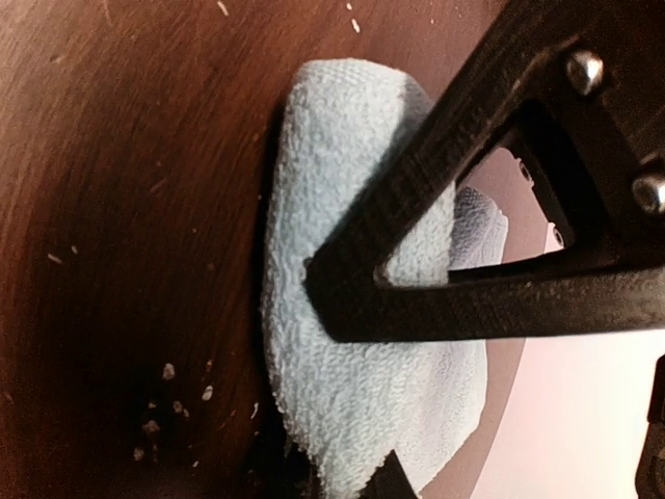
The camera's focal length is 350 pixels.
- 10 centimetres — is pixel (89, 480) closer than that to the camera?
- yes
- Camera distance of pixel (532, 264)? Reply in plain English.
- From where the picture was taken, pixel (532, 264) is about 8.2 centimetres away.
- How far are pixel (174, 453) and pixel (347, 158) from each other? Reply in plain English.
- The distance from pixel (174, 453) to pixel (347, 158) is 8.1 centimetres.
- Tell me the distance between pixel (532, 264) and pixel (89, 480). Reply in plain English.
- The distance separating pixel (532, 264) and pixel (89, 480) is roughly 12.1 centimetres.
